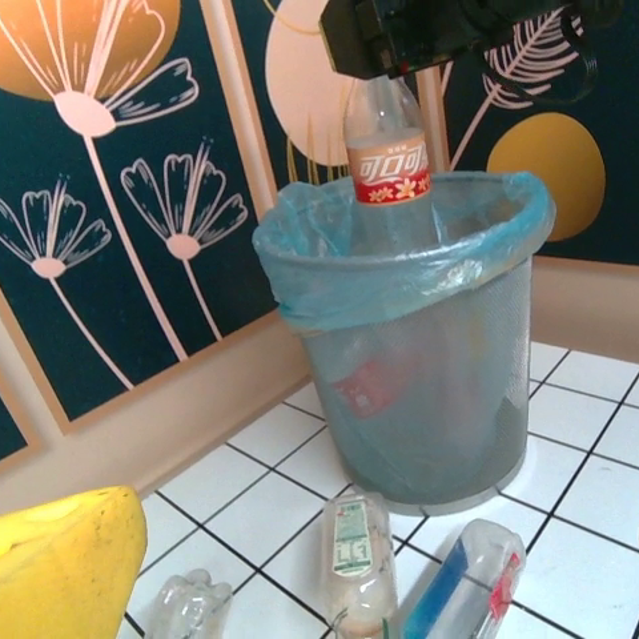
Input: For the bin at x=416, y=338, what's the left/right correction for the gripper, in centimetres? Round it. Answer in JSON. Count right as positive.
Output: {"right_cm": 2}
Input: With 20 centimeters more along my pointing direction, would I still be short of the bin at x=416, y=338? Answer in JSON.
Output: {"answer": true}
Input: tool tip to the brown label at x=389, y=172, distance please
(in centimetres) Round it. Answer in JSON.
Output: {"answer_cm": 31}
